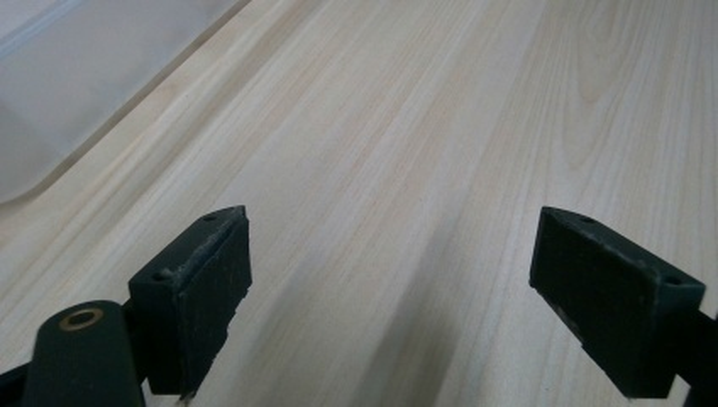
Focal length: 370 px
Prompt: Between the surface at (215,239) and the surface at (344,309), which is nearer the lens?
Response: The surface at (215,239).

Prompt: How far is the surface at (473,255) from me, looking through this camera (centimeters)?
Response: 13.7 centimetres.

Prompt: How do the surface at (610,68) and the surface at (447,134) compare, which is closer to the camera?
Response: The surface at (447,134).

Prompt: Depth reading at the surface at (171,260) (centimeters)?
Response: 6.4 centimetres.

Prompt: Estimate the distance from the camera to the surface at (329,306). Use centimeters.
Response: 12.3 centimetres.

